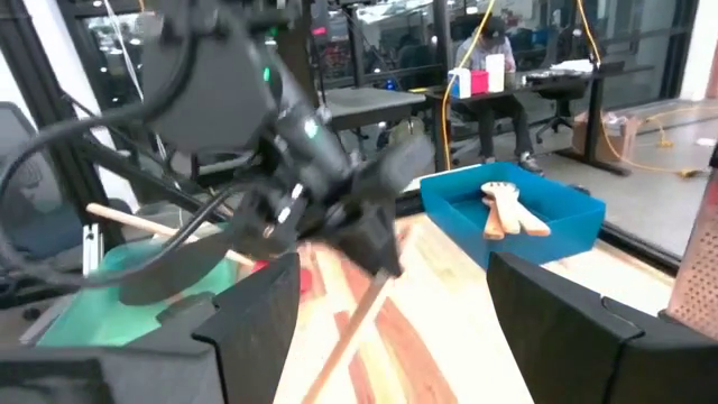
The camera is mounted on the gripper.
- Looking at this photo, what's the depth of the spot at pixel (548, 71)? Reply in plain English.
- The estimated depth of the spot at pixel (548, 71) from the camera is 269.0cm.
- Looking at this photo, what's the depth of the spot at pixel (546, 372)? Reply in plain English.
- The estimated depth of the spot at pixel (546, 372) from the camera is 7.9cm.
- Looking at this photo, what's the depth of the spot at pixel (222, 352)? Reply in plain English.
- The estimated depth of the spot at pixel (222, 352) from the camera is 5.9cm.
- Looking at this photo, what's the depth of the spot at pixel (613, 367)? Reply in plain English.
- The estimated depth of the spot at pixel (613, 367) from the camera is 6.1cm.
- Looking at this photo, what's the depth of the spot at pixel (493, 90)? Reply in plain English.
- The estimated depth of the spot at pixel (493, 90) from the camera is 230.8cm.
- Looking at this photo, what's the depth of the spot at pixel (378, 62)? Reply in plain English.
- The estimated depth of the spot at pixel (378, 62) from the camera is 349.8cm.
